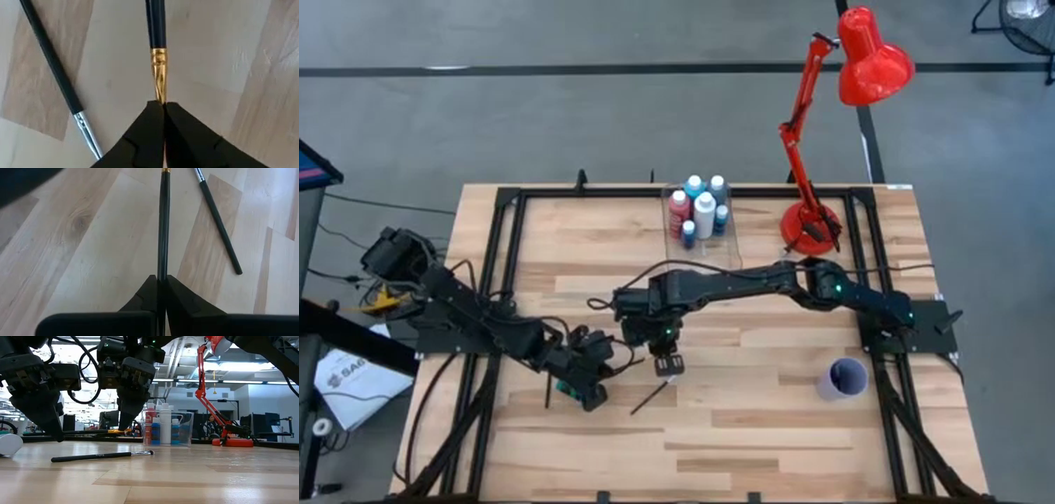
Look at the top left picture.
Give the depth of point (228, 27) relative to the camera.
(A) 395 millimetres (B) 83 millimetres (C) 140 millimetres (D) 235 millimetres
(C)
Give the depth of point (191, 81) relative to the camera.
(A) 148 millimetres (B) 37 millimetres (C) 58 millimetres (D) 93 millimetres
(A)
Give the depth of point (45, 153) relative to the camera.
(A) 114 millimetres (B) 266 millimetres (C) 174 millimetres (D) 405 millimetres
(C)
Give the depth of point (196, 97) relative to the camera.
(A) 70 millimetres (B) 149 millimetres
(B)
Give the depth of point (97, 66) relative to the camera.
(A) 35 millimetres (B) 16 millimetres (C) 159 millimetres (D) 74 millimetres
(C)
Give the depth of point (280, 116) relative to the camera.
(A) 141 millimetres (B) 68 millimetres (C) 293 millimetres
(A)
